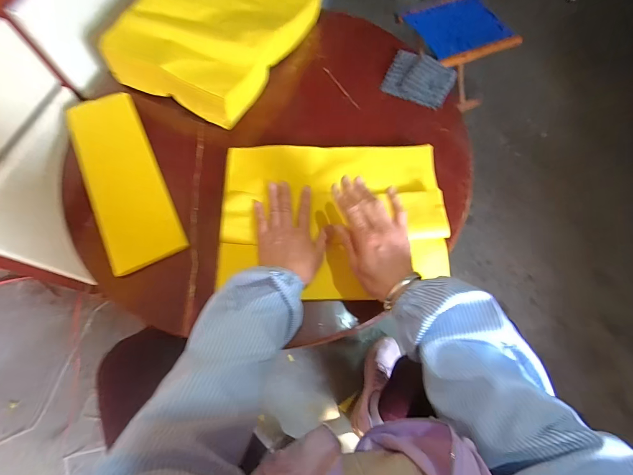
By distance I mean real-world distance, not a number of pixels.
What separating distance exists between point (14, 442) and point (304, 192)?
1031 millimetres

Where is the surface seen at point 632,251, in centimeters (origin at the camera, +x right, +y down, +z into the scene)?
(127.1, 5.5, 124.4)

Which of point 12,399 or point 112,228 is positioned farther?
point 12,399

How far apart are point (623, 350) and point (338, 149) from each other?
1196mm

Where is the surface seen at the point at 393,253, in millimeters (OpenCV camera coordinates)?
(96, 20, 385)

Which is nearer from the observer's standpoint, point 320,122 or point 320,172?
point 320,172

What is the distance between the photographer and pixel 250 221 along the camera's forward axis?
0.494 metres

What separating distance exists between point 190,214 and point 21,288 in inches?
33.36

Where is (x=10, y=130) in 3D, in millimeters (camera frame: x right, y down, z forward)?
(-536, -188, 540)

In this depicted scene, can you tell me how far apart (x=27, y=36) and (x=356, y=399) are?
1.054m

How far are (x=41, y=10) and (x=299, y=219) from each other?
0.575m

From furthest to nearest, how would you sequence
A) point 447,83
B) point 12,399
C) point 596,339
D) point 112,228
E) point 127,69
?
1. point 596,339
2. point 12,399
3. point 447,83
4. point 127,69
5. point 112,228

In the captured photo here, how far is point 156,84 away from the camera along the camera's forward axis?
22.60 inches

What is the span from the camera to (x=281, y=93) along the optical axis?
627 millimetres

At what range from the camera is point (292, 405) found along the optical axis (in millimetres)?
860

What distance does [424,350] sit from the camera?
1.098ft

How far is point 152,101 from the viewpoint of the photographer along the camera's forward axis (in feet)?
1.965

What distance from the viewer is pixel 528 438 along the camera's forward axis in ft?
0.901

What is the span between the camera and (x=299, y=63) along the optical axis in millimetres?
648

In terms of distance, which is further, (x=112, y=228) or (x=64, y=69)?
(x=64, y=69)

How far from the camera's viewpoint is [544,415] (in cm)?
27.9

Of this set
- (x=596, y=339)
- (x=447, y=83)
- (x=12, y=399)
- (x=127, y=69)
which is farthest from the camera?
(x=596, y=339)

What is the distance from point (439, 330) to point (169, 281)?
0.386 metres
